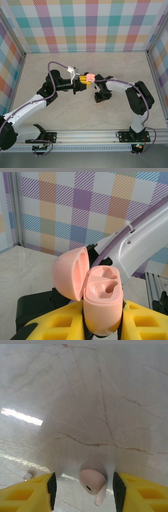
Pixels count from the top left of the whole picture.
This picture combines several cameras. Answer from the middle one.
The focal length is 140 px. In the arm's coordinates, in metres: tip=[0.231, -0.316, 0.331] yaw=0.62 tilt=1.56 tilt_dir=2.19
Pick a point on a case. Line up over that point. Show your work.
Case: at (102, 306)
Going straight down, the gripper lands at: (103, 308)
Offset right in the image: about -0.004 m
Offset up in the image: about -0.022 m
Image right, in the arm's axes = (cos(yaw), sin(yaw)) = (cos(0.62), sin(0.62)) = (0.814, 0.581)
Image up, in the arm's axes = (-sin(yaw), cos(yaw)) = (-0.581, 0.814)
Move = offset right * image right + offset up * image up = -0.004 * (0.814, 0.581) + (-0.022) * (-0.581, 0.814) = (0.010, -0.020) m
Goal = tip + move = (0.231, -0.316) + (0.010, -0.020) = (0.241, -0.336) m
Distance to move = sqrt(0.010^2 + (-0.020)^2) = 0.022 m
Lined up to begin with (within 0.02 m)? 0.022 >= 0.02, so no
